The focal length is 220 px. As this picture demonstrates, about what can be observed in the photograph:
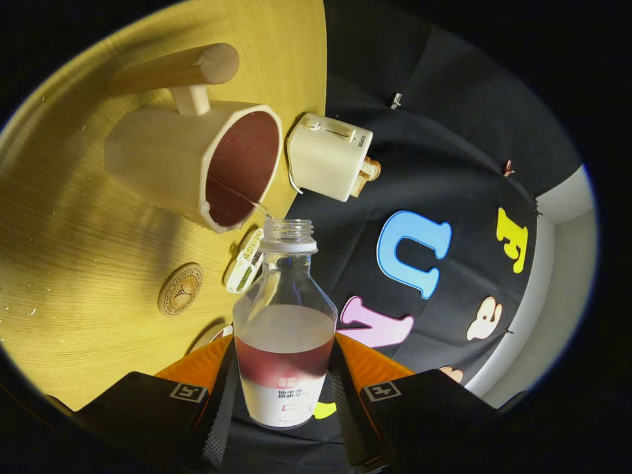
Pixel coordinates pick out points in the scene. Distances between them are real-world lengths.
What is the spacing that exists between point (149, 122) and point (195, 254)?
0.718 ft

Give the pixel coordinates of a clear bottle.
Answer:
(285,329)

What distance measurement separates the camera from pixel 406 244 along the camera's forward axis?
75.2 cm

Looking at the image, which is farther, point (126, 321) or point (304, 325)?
point (126, 321)

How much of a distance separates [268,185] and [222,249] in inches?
9.04

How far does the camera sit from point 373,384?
0.241 ft

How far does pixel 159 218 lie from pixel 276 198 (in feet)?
1.203

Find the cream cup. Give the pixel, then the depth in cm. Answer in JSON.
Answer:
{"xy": [196, 164], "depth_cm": 6.4}

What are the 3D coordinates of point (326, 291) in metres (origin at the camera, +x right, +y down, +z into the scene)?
(0.039, 0.207, 0.700)

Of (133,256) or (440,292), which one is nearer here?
(133,256)

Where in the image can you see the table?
(78,250)

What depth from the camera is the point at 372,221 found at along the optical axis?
0.764 meters

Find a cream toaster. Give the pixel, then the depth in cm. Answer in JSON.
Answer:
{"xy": [329, 155], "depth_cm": 39.2}

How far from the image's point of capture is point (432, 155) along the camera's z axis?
851 millimetres

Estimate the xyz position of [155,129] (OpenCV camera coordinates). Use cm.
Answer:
(-7.2, -6.1, 6.8)

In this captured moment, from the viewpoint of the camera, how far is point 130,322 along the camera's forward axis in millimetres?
146

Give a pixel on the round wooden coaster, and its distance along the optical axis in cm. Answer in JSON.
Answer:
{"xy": [180, 288], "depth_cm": 22.6}

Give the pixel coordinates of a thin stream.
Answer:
(262, 209)

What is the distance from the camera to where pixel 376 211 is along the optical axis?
77.4cm

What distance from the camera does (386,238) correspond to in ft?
2.470

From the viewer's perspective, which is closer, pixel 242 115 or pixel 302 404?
pixel 242 115

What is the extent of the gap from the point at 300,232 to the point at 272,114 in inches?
2.91

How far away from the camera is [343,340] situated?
124 millimetres
